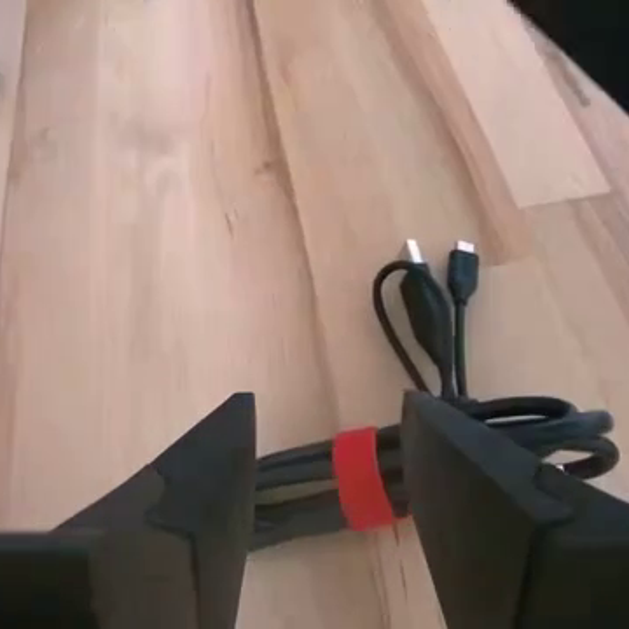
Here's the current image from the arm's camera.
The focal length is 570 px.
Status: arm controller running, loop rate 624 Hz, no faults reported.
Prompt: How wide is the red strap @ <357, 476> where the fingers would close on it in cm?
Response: 1.3 centimeters

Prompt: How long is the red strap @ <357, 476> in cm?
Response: 3.0 centimeters

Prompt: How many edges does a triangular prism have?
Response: Nine edges

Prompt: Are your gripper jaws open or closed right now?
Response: Open

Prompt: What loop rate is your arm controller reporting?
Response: The arm controller is reporting a loop rate of 624 Hz.

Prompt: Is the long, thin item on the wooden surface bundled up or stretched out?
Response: Bundled up

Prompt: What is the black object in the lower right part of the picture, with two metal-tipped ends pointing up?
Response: It is a black USB cable.

